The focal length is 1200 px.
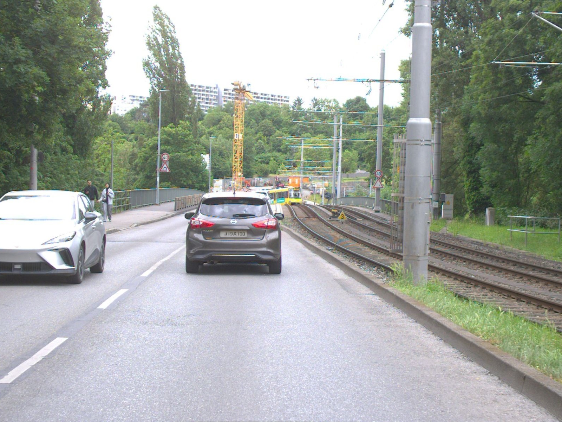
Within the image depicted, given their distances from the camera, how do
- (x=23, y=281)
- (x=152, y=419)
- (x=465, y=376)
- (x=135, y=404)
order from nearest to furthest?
(x=152, y=419) < (x=135, y=404) < (x=465, y=376) < (x=23, y=281)

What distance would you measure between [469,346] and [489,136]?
1950 inches

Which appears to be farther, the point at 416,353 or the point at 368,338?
the point at 368,338

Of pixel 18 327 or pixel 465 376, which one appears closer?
pixel 465 376

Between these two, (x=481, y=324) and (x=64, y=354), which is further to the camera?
(x=481, y=324)

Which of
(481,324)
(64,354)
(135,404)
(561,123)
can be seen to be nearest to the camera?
(135,404)

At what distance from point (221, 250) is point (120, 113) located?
52513 millimetres

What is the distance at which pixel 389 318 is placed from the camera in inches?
570

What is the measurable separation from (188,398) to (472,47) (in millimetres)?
56835

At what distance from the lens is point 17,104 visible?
125 ft

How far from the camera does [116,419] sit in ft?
26.2

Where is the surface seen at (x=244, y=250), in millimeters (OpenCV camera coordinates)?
(-628, 687, 20997)

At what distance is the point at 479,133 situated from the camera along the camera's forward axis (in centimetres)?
6512

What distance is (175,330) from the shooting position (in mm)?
13082

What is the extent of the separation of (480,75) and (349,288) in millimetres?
46385

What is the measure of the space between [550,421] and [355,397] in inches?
59.0

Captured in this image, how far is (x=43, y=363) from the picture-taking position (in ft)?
34.6

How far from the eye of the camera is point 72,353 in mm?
11111

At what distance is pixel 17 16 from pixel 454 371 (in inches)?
1063

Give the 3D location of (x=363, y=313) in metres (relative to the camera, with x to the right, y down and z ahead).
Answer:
(1.03, 1.26, 14.97)

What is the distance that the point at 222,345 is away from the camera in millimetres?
11800

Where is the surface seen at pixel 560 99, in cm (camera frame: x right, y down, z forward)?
(1117, -442, 4843)

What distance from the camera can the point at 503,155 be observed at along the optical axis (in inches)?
2375
